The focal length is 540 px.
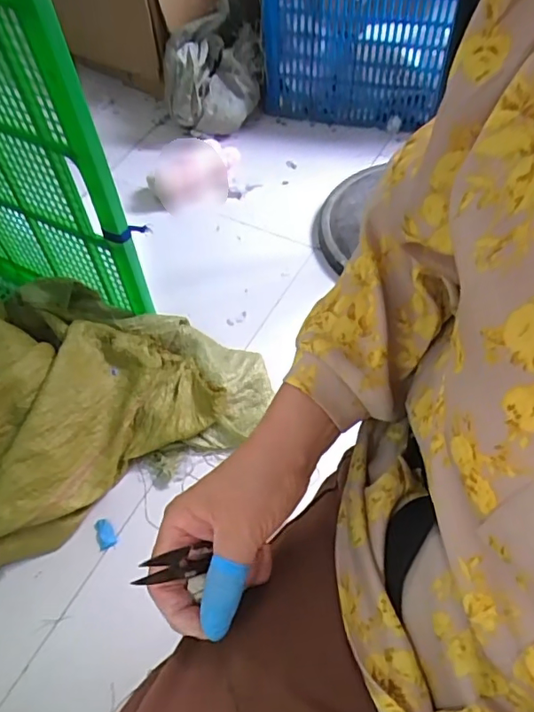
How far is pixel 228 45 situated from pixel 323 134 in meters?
0.335

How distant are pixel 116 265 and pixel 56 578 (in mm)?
542

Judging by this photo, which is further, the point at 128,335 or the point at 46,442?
the point at 128,335

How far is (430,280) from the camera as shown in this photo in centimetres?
37.1

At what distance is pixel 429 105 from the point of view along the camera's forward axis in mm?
1475

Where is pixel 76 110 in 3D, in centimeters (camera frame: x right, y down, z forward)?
(-25.2, -32.3, 73.2)

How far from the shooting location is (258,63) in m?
1.443

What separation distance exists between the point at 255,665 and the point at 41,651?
0.666 m

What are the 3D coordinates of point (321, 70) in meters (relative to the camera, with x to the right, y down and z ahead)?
(0.142, -0.745, 1.479)

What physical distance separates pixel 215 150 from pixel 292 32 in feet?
1.147

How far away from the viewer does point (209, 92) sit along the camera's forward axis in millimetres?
1476

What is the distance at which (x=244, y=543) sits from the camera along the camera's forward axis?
0.961ft

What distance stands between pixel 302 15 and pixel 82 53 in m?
0.683

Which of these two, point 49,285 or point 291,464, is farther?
point 49,285

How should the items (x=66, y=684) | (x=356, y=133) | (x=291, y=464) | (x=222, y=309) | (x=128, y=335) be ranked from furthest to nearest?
(x=356, y=133) > (x=222, y=309) > (x=128, y=335) > (x=66, y=684) > (x=291, y=464)

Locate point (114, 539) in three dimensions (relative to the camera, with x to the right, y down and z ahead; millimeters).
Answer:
(-256, 310, 879)

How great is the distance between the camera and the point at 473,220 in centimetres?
23.4

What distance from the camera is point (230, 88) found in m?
1.484

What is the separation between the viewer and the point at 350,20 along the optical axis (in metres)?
1.358

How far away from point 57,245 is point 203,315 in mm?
316

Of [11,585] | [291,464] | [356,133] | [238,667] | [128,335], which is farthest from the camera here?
[356,133]

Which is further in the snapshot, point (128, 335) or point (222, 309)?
point (222, 309)

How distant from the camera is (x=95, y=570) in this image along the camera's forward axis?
852 mm
